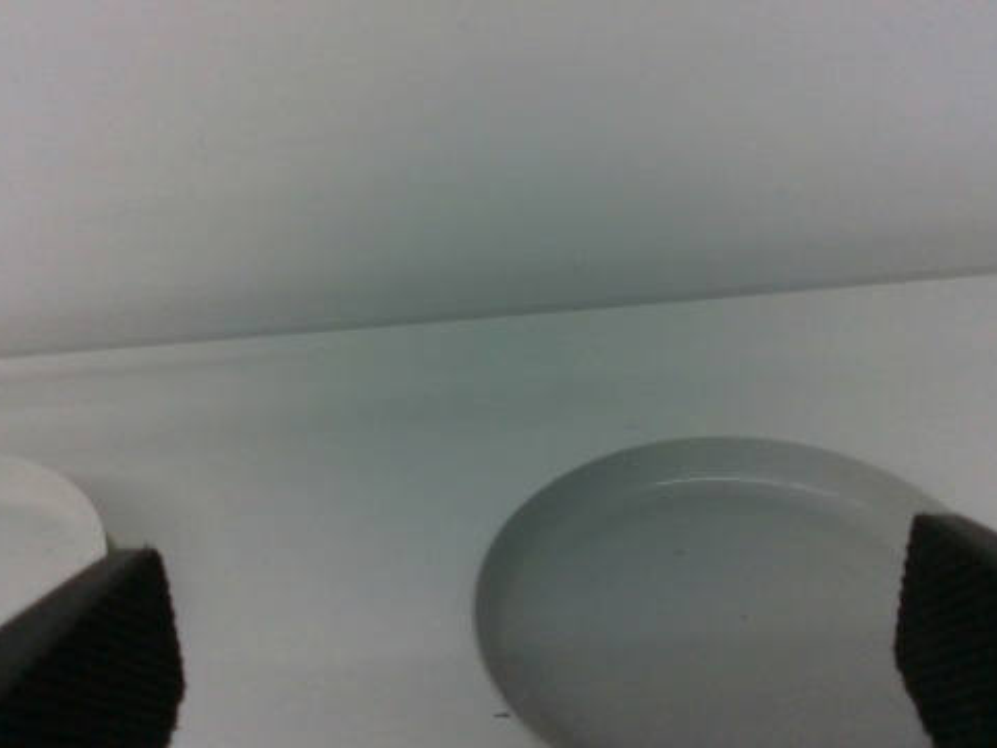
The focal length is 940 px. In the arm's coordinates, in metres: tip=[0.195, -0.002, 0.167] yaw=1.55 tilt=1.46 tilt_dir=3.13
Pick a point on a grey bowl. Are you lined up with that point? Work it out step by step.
Grey bowl: at (715, 572)
Going straight down, the gripper lands: below the picture
Offset right in the picture ≈ 0.065 m
Offset up in the picture ≈ 0.209 m
Picture right, in the arm's axes = (cos(yaw), sin(yaw)) = (cos(1.55), sin(1.55)) = (0.021, 1.000)
Picture up, in the arm's axes = (-sin(yaw), cos(yaw)) = (-1.000, 0.021)
Move = offset right * picture right + offset up * picture up = 0.065 * (0.021, 1.000) + 0.209 * (-1.000, 0.021) = (-0.208, 0.069) m
New position = tip + move = (0.195, -0.002) + (-0.208, 0.069) = (-0.013, 0.067) m
Distance to move = sqrt((-0.208)^2 + 0.069^2) = 0.219 m
Lined up (within 0.02 m)? 0.219 >= 0.02, so no
